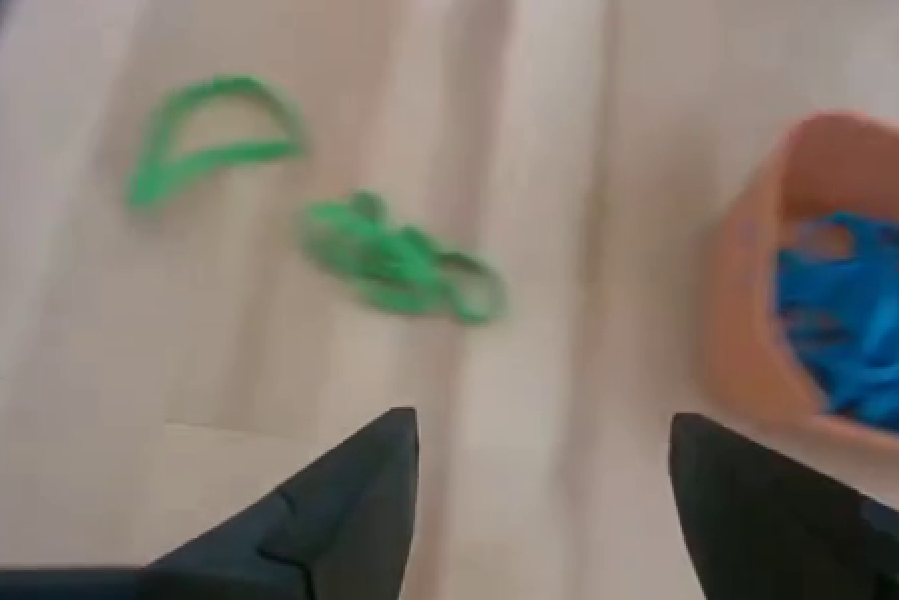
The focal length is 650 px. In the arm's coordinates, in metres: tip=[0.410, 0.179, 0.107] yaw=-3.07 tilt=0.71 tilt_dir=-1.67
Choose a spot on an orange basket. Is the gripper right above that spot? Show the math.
Orange basket: at (850, 164)
Spot straight below the gripper: (469, 490)
Offset right in the picture ≈ 0.131 m
Offset up in the picture ≈ 0.113 m
Picture right, in the arm's axes = (cos(yaw), sin(yaw)) = (cos(-3.07), sin(-3.07)) = (-0.997, -0.072)
Picture up, in the arm's axes = (-sin(yaw), cos(yaw)) = (0.072, -0.997)
Move = offset right × picture right + offset up × picture up = 0.131 × (-0.997, -0.072) + 0.113 × (0.072, -0.997) = (-0.122, -0.122) m
New position = tip + move = (0.410, 0.179) + (-0.122, -0.122) = (0.288, 0.057) m
Distance to move = √((-0.122)² + (-0.122)²) = 0.173 m
Lined up (within 0.02 m)? 0.173 ≥ 0.02, so no
